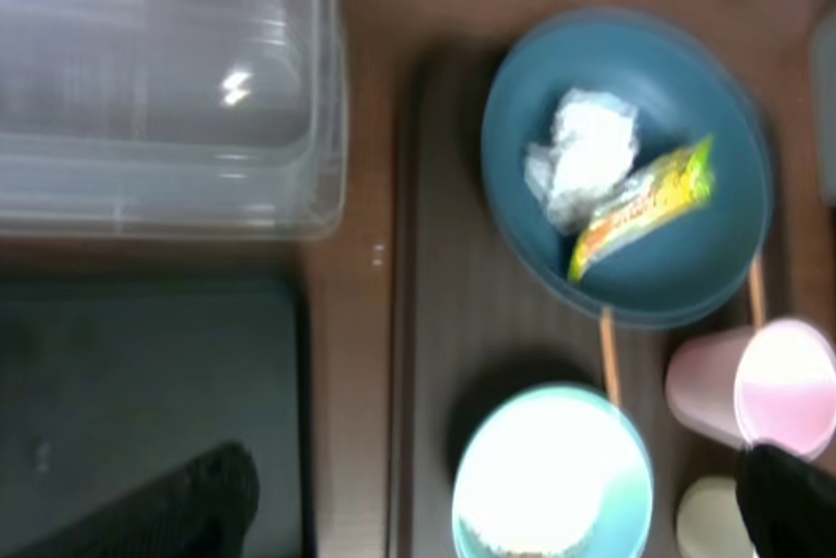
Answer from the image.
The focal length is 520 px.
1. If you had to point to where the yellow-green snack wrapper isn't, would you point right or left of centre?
left
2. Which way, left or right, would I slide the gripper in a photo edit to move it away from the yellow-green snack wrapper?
left
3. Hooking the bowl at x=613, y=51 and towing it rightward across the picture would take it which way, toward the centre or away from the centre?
away from the centre
